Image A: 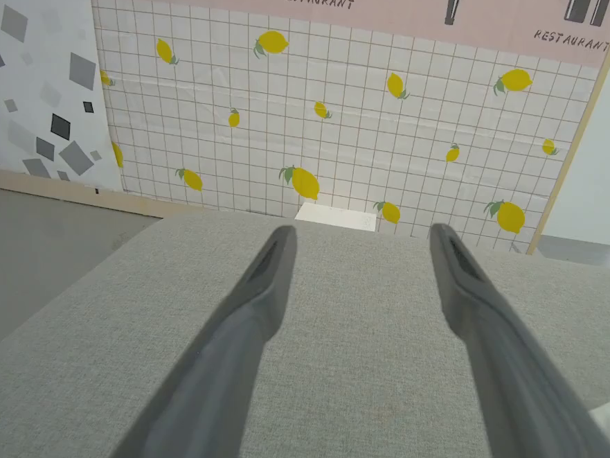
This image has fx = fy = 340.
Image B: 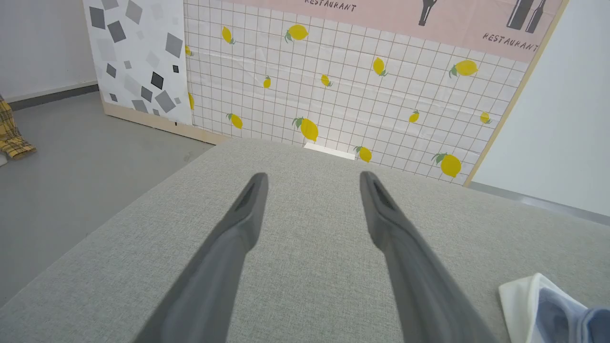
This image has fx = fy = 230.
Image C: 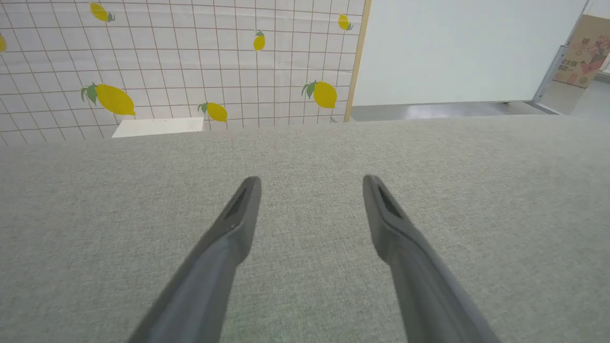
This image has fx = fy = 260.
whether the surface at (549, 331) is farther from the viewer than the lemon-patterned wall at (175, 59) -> no
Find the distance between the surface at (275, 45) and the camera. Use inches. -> It's roughly 27.5in from the lens.
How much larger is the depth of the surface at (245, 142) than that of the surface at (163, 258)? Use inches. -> Roughly 4.6in farther from the camera.
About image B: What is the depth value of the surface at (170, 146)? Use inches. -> Maybe 45.0in.
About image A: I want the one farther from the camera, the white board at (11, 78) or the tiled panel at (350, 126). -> The white board is farther.
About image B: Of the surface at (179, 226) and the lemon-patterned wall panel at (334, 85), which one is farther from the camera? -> the lemon-patterned wall panel at (334, 85)
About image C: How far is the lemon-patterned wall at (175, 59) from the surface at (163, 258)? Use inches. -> Somewhere around 25.9in.
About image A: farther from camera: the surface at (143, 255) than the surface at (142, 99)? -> no
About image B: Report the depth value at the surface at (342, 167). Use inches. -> Around 17.6in.
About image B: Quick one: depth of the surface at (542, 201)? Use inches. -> Around 42.9in.
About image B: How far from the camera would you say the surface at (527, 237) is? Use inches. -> The surface at (527, 237) sits about 13.1in away.
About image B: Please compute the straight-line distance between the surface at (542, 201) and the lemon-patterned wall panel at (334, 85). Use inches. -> I'd say 46.6in.
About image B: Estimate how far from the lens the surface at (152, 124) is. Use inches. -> Approximately 48.3in.
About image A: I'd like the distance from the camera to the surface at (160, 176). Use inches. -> Depth: 42.8in.
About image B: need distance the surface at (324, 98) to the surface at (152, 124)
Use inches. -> It's about 37.1in.
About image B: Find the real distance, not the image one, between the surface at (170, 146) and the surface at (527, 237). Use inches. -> Best guess: 51.2in.
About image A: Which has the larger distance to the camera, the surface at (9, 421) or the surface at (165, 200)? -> I think the surface at (165, 200).
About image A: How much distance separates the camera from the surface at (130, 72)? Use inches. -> It's about 36.8in away.
